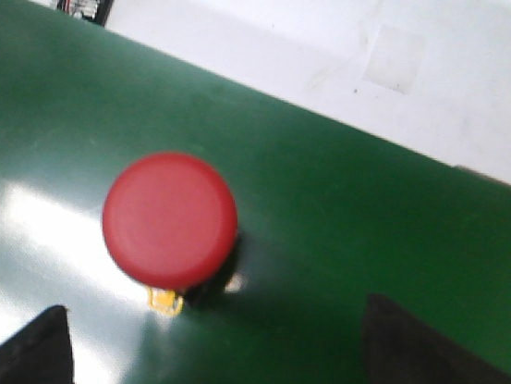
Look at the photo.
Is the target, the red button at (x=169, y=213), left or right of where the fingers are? left
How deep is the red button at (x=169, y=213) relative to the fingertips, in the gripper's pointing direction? about 1.2 cm
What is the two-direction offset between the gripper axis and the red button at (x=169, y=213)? left: 1.4 cm and up: 2.9 cm
